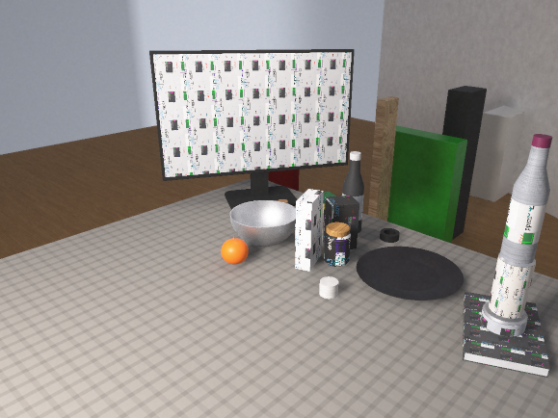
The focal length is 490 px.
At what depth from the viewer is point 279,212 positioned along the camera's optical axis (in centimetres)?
139.9

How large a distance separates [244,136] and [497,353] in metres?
0.959

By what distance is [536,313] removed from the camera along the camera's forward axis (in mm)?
991

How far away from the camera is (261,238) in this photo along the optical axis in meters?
1.256

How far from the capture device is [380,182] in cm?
283.8

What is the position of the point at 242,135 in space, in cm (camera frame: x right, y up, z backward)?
(-11.2, 22.8, -152.1)

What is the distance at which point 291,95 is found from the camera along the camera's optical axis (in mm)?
1515

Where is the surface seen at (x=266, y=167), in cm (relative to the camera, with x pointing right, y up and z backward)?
(-4.0, 13.5, -158.3)

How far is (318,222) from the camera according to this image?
1.201 meters

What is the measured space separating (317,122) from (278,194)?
0.270m

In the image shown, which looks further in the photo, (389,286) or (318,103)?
(318,103)

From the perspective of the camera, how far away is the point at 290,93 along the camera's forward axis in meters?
1.511

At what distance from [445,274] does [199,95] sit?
2.774 ft

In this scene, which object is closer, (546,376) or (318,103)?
(546,376)

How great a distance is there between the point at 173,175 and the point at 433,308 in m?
0.865

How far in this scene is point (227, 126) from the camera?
59.02 inches

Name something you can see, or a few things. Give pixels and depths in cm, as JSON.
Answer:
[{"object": "can", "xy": [511, 288], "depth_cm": 88.8}, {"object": "cylinder", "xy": [329, 287], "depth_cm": 107.4}, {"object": "monitor", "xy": [252, 114], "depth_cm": 150.4}, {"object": "box", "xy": [308, 229], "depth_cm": 115.2}]

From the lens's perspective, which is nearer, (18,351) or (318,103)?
(18,351)
